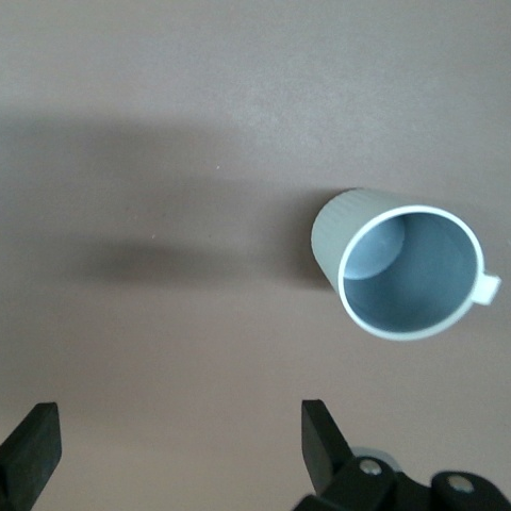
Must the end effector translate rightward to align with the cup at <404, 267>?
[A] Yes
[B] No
A
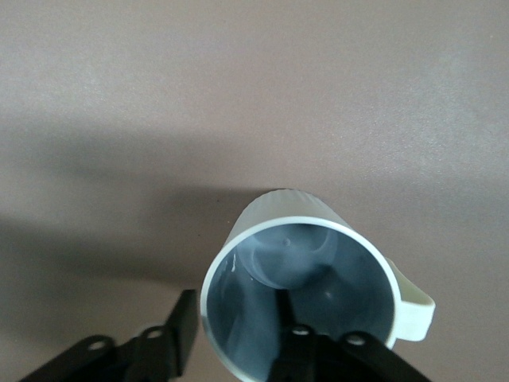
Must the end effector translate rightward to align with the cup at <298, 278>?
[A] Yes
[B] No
A
